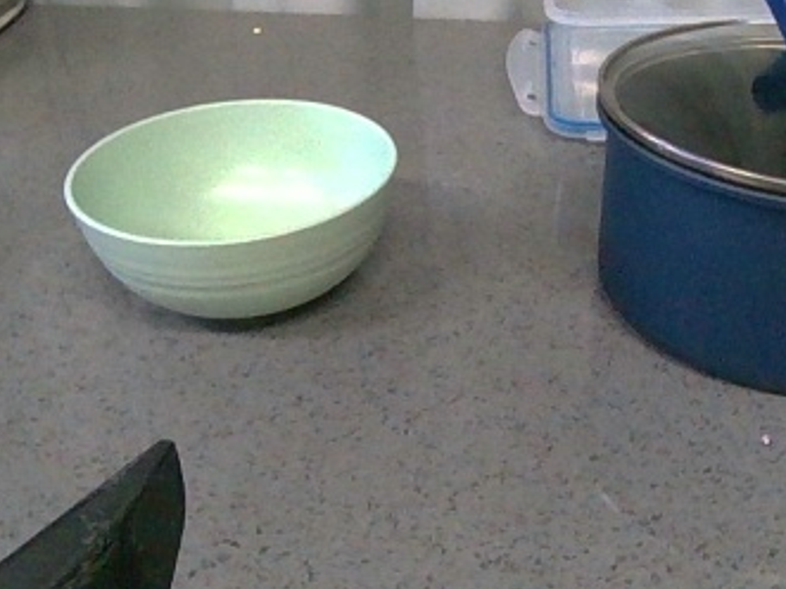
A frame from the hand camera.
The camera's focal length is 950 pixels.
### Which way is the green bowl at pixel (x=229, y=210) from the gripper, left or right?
Looks like left.

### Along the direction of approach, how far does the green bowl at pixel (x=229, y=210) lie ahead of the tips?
Roughly 31.6 centimeters ahead of the tips.

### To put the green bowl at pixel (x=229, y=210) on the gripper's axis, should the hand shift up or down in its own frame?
Move down.

